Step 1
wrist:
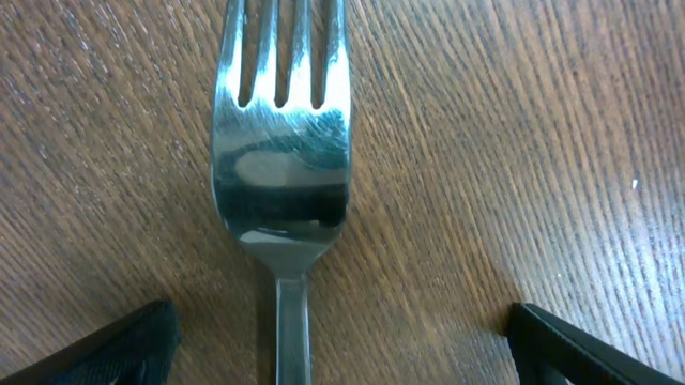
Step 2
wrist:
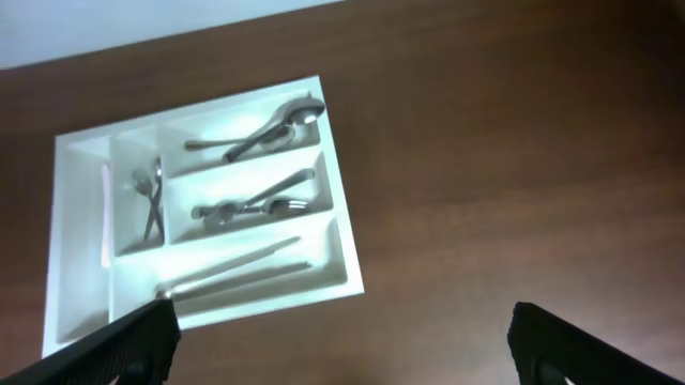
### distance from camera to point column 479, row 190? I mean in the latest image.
51.9 cm

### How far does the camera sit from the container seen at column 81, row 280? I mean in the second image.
51.5 cm

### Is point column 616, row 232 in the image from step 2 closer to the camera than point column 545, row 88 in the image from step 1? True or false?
false

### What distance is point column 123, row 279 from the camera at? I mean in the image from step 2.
49.7 cm

